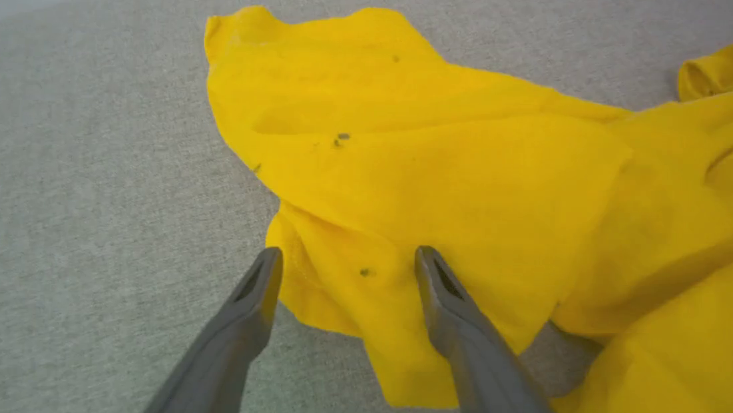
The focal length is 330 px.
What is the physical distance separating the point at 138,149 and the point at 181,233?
48 mm

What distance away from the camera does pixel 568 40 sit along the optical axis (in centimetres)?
18.3

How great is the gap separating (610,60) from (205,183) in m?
0.215

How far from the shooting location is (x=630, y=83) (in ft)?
0.557

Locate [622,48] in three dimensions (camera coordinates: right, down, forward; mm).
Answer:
(144, -89, 183)

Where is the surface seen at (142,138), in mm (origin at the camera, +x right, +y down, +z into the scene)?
(-99, -30, 143)

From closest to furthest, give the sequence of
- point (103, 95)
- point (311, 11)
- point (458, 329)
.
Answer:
point (458, 329) < point (103, 95) < point (311, 11)

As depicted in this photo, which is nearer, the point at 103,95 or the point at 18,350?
the point at 18,350

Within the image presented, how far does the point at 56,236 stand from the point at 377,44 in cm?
15.4

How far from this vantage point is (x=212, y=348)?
0.217ft

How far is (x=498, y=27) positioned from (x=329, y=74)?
0.368 feet

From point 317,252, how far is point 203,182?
0.061 meters

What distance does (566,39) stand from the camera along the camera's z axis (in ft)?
0.602

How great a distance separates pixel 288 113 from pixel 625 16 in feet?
0.711

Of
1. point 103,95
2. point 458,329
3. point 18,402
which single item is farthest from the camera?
point 103,95

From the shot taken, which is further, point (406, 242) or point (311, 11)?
point (311, 11)

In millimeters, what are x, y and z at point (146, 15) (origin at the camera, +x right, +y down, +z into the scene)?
(-129, -111, 186)

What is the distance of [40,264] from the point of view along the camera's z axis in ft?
0.387

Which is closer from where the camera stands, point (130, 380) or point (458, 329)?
point (458, 329)

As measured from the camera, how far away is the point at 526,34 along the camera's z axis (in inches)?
7.24

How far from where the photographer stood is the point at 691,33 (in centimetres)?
19.6

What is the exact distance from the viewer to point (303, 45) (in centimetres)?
14.0

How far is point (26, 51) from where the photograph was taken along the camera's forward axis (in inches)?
6.76
